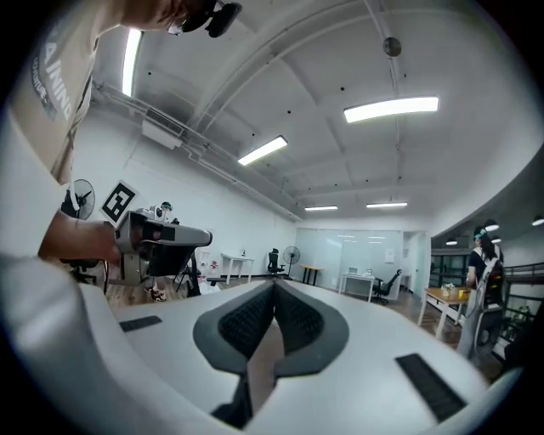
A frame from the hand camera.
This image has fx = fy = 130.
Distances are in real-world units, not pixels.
direct distance the spot at <179, 158>–the spot at <291, 256>	517 centimetres
the spot at <230, 115> depth (from camera)	227 centimetres
the spot at <263, 255> depth from viewpoint	463 centimetres
